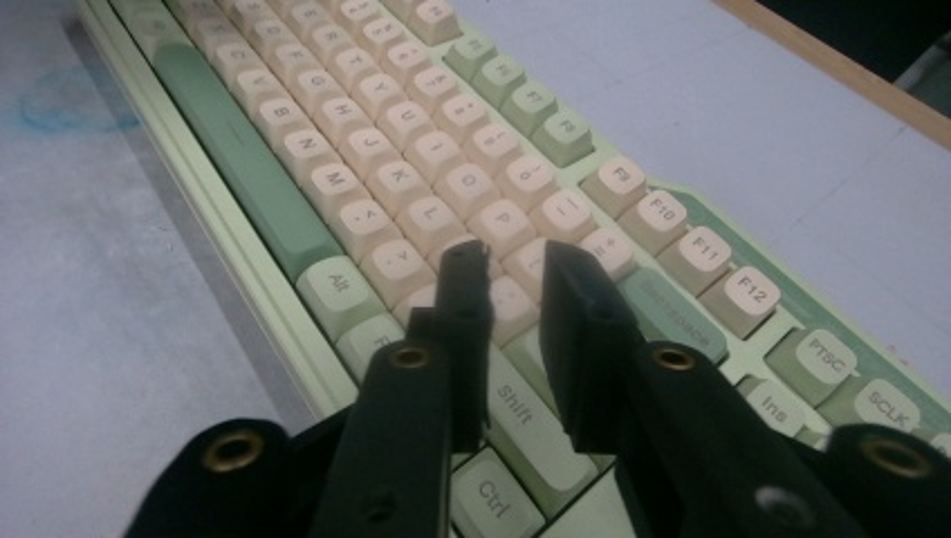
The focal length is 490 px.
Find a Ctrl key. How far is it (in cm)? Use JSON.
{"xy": [494, 509], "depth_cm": 11.1}
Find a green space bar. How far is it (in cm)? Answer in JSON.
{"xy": [288, 225], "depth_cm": 14.7}
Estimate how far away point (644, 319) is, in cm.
14.4
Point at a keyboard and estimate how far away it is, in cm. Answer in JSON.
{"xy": [368, 142], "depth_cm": 17.0}
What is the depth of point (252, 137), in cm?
16.5
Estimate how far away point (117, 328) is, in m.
0.149
